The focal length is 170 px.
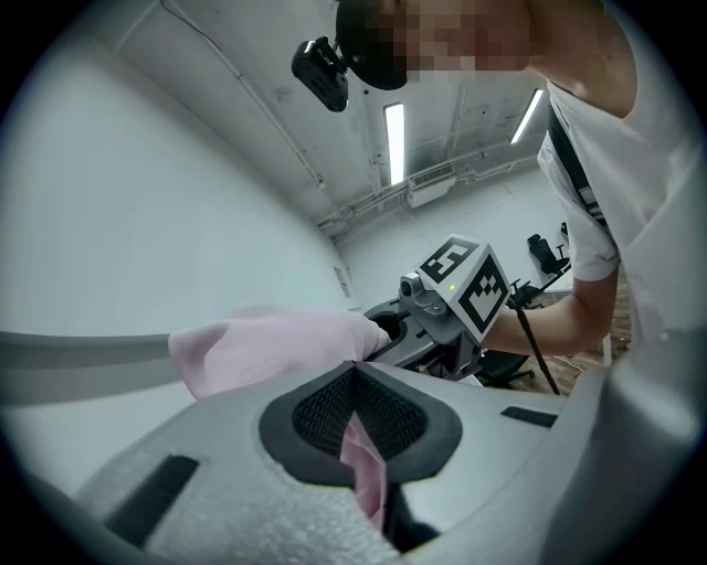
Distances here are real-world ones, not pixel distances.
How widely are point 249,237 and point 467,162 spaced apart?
3885 millimetres

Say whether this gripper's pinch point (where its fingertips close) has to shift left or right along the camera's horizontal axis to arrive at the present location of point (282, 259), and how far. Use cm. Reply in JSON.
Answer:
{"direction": "left", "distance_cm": 57.7}

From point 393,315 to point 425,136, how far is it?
3.14 metres

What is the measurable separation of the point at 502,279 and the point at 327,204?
2.74 m

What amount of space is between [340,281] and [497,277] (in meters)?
2.54

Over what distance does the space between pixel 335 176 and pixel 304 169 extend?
1.859 ft

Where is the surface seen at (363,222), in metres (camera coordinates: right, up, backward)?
(0.249, 1.220, -3.393)

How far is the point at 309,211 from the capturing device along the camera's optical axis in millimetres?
2489

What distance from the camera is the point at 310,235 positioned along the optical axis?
2290 mm

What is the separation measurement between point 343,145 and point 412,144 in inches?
47.33

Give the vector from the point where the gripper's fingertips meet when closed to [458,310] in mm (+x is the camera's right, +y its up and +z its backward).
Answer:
(75, 30, -6)

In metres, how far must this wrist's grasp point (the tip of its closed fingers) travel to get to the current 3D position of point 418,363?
0.07

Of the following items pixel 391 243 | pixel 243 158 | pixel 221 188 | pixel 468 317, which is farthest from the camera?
pixel 391 243

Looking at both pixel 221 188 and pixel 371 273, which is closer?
pixel 221 188

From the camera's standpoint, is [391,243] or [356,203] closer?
[356,203]

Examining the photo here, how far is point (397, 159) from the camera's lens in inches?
68.36

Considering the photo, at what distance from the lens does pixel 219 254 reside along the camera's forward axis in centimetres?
70.8

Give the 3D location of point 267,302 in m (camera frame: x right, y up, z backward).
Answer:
(-0.495, -0.133, -0.921)

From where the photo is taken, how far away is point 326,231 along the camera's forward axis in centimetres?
306.2

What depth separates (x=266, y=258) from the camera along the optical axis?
1.10m

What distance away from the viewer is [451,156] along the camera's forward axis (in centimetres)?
239.3

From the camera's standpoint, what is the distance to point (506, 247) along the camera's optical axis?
2.60m

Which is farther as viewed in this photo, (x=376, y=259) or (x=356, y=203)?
(x=376, y=259)

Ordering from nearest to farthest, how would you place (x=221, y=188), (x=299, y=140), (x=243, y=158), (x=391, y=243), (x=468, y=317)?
1. (x=468, y=317)
2. (x=221, y=188)
3. (x=243, y=158)
4. (x=299, y=140)
5. (x=391, y=243)

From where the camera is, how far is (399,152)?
5.394 feet

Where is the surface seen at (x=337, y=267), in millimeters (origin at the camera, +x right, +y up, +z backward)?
(-250, 220, -2840)

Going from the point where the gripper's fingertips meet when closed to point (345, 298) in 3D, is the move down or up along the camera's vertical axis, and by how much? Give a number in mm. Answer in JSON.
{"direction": "down", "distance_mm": 215}
